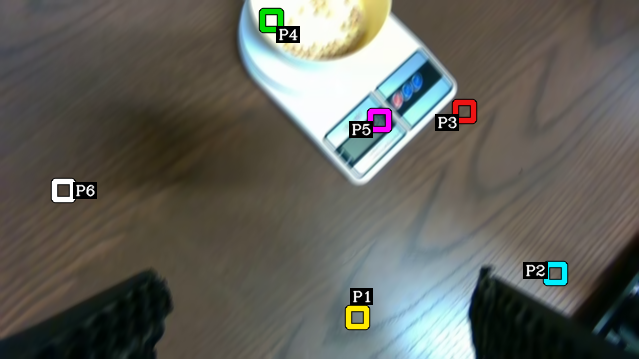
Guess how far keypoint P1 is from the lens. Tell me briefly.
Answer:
Approximately 32.0 centimeters.
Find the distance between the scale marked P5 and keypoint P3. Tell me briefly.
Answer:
10.3 centimeters
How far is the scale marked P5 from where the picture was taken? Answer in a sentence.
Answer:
The scale marked P5 sits about 32.9 centimeters away.
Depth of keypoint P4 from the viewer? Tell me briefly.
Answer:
Depth: 29.8 centimeters.
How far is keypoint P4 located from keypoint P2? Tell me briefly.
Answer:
Just about 38.4 centimeters.
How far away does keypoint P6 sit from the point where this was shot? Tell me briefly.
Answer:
32.1 centimeters or so.
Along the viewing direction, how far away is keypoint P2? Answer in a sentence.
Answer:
Keypoint P2 sits about 33.7 centimeters away.
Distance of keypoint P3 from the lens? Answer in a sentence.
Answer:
The depth is 35.5 centimeters.
